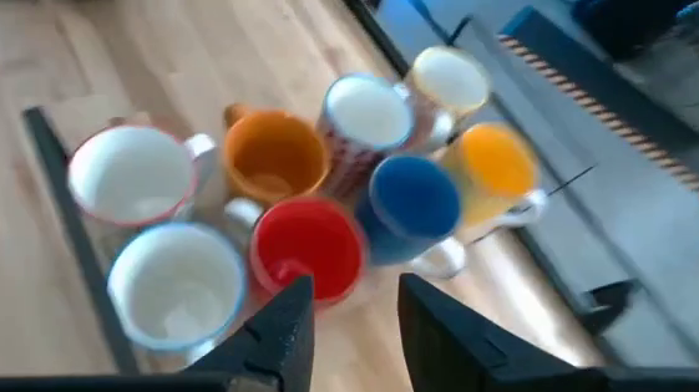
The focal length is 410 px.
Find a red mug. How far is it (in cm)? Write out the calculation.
Location: (308, 247)
Edge pixels: (248, 251), (364, 251)
Size in pixels = 364 - 248 = 116 px
Actual size ≈ 8.9 cm
Depth = focal length * actual size / size in pixels = 410 * 8.9 / 116 = 31.5 cm
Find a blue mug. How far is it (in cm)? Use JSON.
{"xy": [414, 197], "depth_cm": 38.9}
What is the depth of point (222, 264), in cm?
28.1
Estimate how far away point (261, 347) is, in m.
0.07
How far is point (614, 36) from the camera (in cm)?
250.7
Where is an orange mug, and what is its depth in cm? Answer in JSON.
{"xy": [274, 153], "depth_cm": 39.9}
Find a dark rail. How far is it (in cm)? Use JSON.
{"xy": [71, 228], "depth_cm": 40.3}
